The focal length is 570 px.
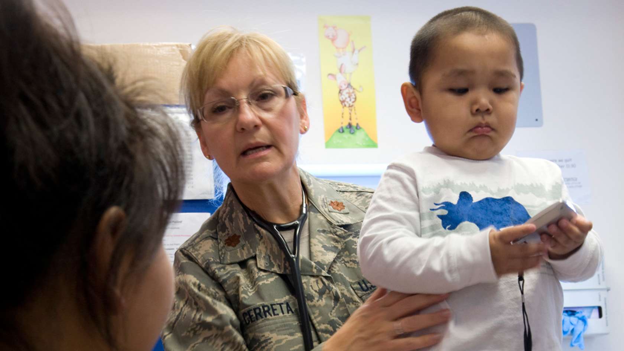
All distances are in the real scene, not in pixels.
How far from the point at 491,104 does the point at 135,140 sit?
79 cm

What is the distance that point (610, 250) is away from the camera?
310cm

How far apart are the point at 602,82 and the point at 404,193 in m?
2.58

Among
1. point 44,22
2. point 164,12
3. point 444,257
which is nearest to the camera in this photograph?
point 44,22

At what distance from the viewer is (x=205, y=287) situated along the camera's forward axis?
140 cm

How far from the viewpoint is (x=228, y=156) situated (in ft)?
4.99

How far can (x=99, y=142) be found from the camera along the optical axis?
58 centimetres

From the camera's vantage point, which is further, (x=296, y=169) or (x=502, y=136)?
(x=296, y=169)

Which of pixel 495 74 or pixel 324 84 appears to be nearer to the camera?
pixel 495 74

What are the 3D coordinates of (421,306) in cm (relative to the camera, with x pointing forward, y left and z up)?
(112, -22, -26)

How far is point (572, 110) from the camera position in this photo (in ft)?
10.4

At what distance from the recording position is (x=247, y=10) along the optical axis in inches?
116

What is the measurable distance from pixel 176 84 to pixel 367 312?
46.9 inches

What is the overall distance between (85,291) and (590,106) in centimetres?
319

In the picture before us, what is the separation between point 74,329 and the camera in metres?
0.65

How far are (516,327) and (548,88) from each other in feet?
7.99

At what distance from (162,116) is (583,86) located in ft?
10.1

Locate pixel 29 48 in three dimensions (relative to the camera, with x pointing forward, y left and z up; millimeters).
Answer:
(531, 264, 119)

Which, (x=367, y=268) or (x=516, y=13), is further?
(x=516, y=13)

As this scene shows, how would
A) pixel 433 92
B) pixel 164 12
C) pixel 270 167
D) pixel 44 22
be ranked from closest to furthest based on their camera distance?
pixel 44 22 < pixel 433 92 < pixel 270 167 < pixel 164 12

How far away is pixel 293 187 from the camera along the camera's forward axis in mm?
1646

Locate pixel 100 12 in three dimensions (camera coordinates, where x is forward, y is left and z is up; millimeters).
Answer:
(2830, 1057, 816)

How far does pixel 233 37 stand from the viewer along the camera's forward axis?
62.7 inches
